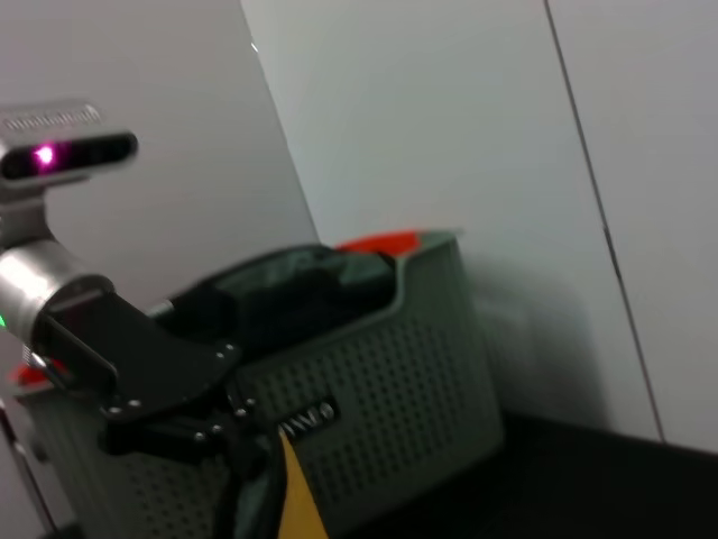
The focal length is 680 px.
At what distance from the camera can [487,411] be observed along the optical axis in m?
0.559

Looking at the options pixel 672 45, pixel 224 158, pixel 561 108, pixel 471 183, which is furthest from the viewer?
pixel 224 158

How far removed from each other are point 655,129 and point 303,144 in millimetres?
474

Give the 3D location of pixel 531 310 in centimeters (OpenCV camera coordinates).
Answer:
(15.5, 3.7, 64.0)

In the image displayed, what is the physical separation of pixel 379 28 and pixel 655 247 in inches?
13.39

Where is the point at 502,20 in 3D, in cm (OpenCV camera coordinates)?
(10.9, -20.3, 55.3)

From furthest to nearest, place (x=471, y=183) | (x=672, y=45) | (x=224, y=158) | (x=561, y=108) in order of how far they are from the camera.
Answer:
(x=224, y=158) > (x=471, y=183) > (x=561, y=108) > (x=672, y=45)

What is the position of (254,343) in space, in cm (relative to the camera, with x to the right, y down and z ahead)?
(-7.9, 5.0, 47.7)

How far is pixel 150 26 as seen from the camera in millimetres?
792

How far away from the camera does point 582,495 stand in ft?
1.573

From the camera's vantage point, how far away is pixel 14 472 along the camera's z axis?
694 millimetres

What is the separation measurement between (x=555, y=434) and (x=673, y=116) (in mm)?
273

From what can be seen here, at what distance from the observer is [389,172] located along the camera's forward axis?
738 mm

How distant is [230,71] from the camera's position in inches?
33.22

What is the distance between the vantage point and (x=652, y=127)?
483 mm

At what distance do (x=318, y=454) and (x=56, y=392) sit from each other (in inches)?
7.18

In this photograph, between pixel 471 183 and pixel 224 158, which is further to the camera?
pixel 224 158

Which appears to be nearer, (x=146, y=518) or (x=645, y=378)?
(x=146, y=518)

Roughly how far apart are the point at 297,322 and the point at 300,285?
4.4 centimetres

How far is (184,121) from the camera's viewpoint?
814 mm

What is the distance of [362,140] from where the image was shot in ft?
2.482
